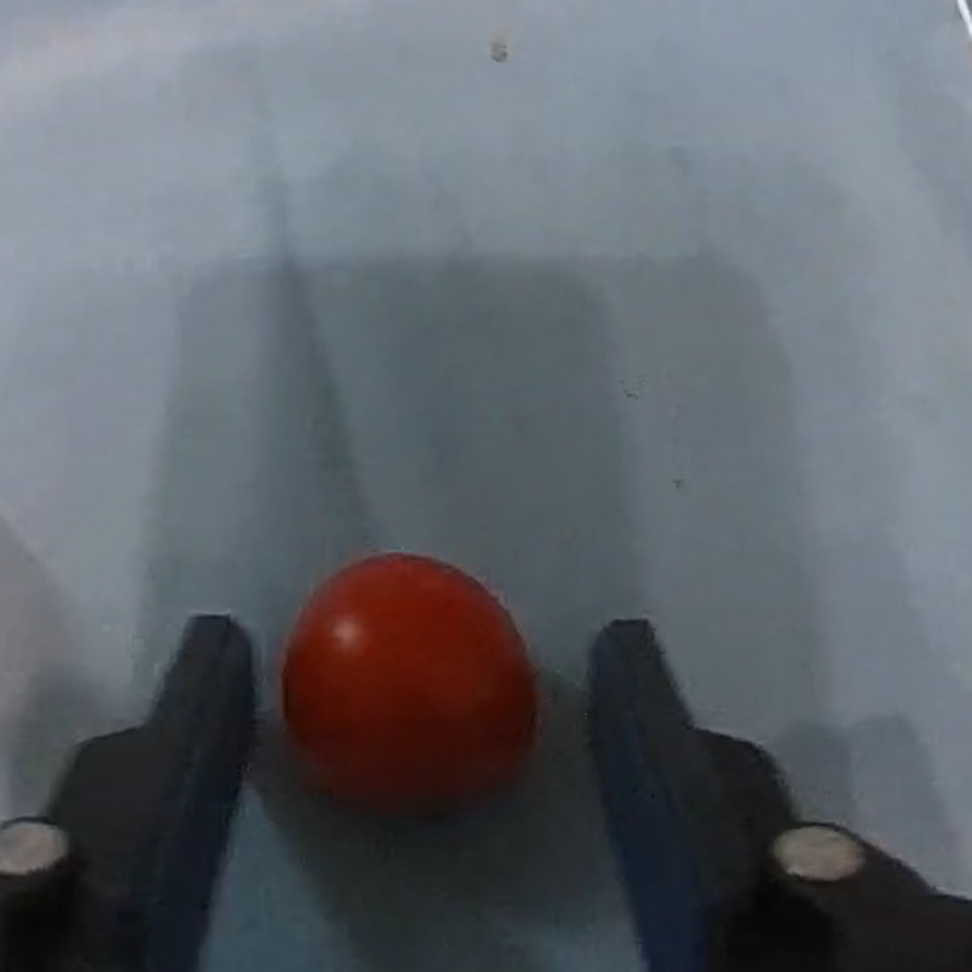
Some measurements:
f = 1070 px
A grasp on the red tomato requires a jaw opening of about 1.1 inches.
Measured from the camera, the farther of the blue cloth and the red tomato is the blue cloth.
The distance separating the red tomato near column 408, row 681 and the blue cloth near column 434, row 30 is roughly 4.9 inches.
